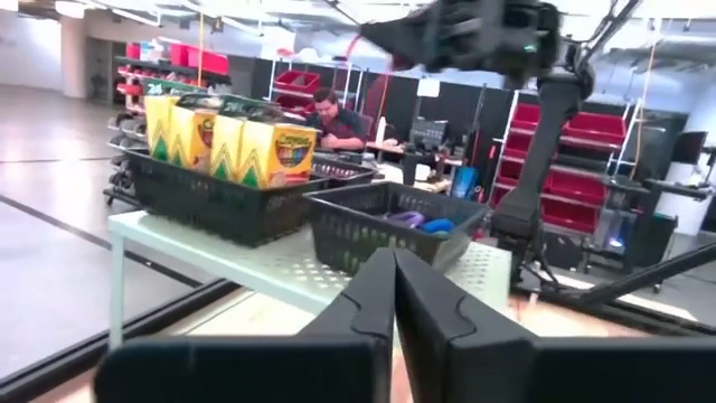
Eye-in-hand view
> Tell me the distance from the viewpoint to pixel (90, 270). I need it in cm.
Somewhere near 210.5cm.
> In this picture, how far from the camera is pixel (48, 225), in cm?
That's 257.6cm.
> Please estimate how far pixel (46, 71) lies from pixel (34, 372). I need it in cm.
It's about 588.3cm.
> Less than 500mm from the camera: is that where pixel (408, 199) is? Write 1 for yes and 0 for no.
1
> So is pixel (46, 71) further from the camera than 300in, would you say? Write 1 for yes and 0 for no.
0
